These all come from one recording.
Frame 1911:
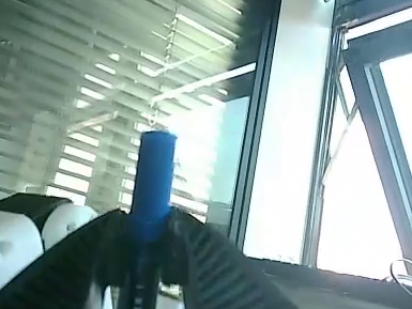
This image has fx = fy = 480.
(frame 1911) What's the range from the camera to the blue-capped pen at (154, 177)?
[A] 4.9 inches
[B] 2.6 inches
A
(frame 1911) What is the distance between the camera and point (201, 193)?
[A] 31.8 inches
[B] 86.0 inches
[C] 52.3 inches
A
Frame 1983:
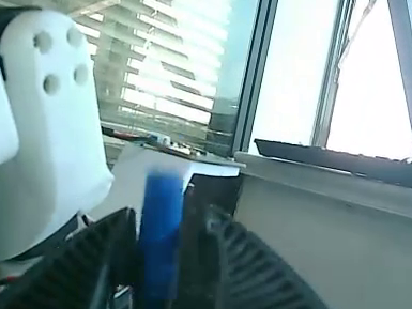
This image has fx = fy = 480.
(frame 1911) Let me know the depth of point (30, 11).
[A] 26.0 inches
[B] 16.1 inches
A
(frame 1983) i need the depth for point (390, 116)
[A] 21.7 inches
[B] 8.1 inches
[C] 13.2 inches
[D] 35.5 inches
D
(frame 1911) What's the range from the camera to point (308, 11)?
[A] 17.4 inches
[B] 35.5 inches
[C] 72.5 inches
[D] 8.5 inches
B
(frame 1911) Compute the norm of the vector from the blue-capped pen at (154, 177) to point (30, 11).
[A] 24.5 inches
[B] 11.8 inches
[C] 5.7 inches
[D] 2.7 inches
A
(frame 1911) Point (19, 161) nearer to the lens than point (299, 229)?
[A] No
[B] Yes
B
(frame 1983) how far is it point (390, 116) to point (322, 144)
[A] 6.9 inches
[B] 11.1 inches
A
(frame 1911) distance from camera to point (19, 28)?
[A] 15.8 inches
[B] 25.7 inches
B
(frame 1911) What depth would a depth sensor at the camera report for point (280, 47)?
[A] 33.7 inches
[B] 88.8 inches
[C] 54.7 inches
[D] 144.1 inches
A
